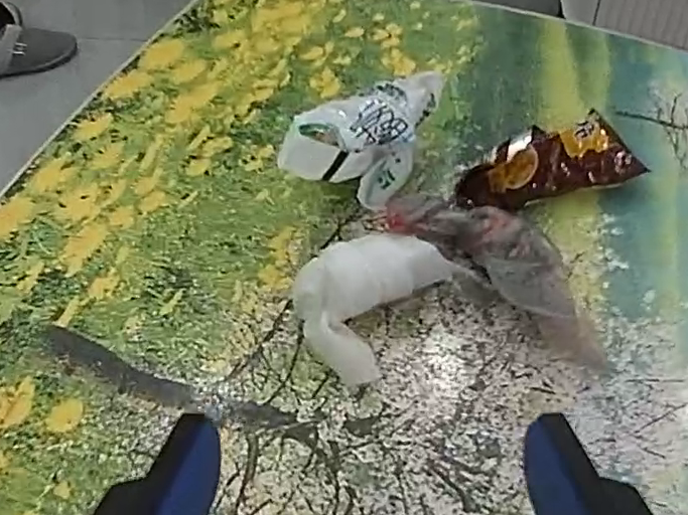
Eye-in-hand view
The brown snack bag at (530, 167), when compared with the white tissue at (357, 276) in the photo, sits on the right.
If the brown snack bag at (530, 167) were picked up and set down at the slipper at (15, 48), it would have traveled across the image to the left.
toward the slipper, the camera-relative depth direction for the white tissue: farther
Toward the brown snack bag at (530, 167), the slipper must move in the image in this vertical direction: down.
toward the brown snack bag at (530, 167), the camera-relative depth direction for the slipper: closer
